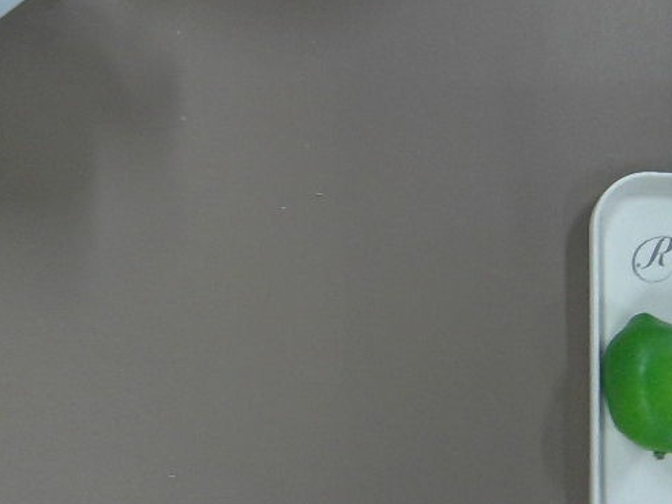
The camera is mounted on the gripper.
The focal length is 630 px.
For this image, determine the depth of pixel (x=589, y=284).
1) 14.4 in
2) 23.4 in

1

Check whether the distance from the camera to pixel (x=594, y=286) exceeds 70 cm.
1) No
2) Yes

1

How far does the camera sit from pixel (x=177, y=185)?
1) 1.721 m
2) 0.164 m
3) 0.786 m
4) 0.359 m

4

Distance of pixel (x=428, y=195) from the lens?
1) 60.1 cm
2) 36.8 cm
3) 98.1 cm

2

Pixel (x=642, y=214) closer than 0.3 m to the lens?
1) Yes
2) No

2

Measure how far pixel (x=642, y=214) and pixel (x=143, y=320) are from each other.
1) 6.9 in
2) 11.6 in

2

